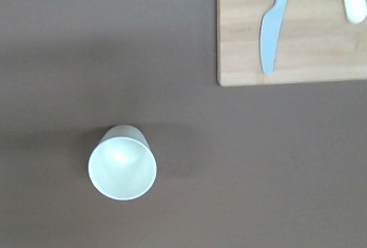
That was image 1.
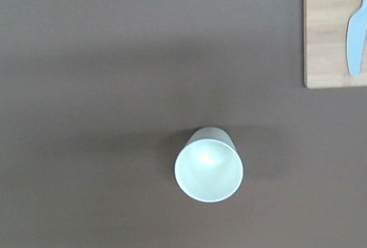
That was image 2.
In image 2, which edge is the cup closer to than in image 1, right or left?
Right
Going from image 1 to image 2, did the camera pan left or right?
Left
